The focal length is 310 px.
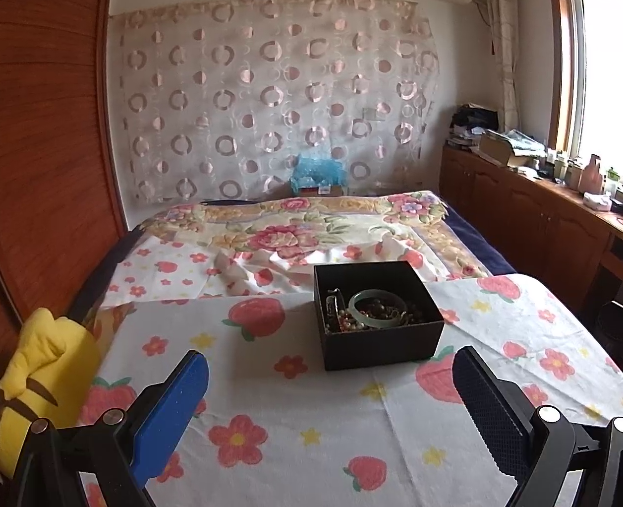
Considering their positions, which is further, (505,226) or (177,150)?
(177,150)

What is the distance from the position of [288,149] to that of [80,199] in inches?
57.85

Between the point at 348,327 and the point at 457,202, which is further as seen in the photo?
the point at 457,202

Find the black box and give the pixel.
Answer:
[381,350]

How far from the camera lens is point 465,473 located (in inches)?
7.38

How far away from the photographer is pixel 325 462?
215 mm

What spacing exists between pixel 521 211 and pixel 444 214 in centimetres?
53.9

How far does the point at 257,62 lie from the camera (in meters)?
1.708

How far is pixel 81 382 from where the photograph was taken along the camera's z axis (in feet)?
1.371

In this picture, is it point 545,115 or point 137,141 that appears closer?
point 545,115

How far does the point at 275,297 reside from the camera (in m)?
0.422

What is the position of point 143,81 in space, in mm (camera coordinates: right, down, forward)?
(-1171, -1187, 1619)

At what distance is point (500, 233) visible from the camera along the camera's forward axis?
5.203 feet

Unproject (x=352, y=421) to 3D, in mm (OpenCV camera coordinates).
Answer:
(36, 156, 251)

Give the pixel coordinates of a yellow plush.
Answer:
(42, 375)

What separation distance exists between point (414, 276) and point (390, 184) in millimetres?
1966

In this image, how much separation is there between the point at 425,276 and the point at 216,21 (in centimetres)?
200.6

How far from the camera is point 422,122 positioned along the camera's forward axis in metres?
1.989

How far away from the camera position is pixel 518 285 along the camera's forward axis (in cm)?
42.8
